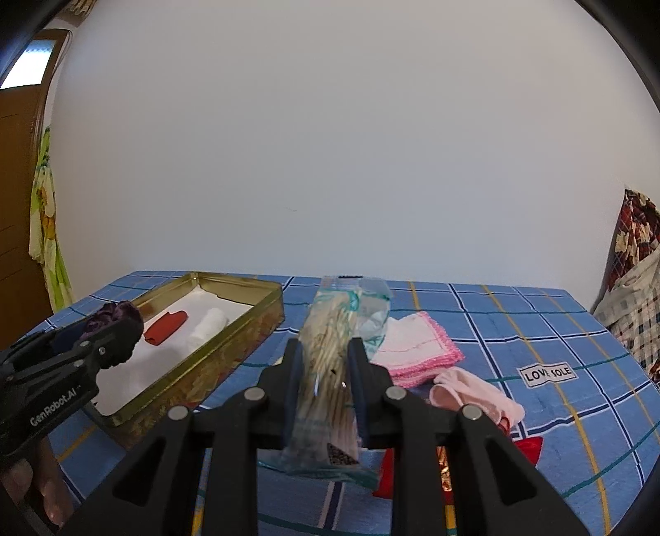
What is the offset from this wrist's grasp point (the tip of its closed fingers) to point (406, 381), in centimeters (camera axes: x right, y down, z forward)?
(7.0, 4.8, 6.5)

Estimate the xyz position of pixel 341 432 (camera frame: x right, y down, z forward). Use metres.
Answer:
(0.007, 0.060, 0.088)

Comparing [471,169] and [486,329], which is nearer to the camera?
[486,329]

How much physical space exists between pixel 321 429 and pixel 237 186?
444 millimetres

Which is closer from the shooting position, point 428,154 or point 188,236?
point 428,154

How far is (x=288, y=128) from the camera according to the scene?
37.3 centimetres

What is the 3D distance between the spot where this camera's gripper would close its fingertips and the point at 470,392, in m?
0.111

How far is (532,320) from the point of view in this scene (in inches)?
10.72

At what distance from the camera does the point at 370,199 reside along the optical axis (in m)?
0.394

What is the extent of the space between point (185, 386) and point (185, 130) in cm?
49.7

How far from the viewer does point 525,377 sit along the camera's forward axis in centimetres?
17.9

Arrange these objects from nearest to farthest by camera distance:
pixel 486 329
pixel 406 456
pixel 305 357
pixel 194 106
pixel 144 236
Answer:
pixel 406 456
pixel 305 357
pixel 486 329
pixel 194 106
pixel 144 236

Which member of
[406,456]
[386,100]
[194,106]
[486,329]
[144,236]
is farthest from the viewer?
[144,236]

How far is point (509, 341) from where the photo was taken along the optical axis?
9.42 inches

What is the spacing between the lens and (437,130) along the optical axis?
0.324m

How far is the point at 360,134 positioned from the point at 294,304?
11.37 inches

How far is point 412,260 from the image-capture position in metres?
0.416

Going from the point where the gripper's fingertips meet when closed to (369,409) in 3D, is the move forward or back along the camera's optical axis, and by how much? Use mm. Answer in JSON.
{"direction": "back", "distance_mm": 58}

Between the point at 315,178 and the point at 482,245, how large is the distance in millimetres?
312

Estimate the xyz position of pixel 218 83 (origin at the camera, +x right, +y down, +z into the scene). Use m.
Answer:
(-0.206, -0.393, 0.352)

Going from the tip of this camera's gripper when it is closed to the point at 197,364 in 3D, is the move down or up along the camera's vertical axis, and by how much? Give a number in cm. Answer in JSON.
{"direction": "down", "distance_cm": 3.0}

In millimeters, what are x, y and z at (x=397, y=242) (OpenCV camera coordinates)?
(126, -66, 411)

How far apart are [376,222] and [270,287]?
0.208m

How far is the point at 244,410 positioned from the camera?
6.6 centimetres

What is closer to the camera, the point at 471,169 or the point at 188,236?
the point at 471,169

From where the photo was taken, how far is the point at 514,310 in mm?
305

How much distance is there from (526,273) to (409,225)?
26.5 cm
